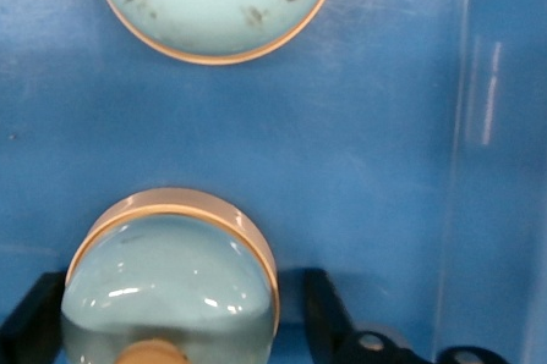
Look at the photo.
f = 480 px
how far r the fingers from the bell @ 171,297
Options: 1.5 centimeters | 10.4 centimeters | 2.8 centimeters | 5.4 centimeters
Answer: 5.4 centimeters
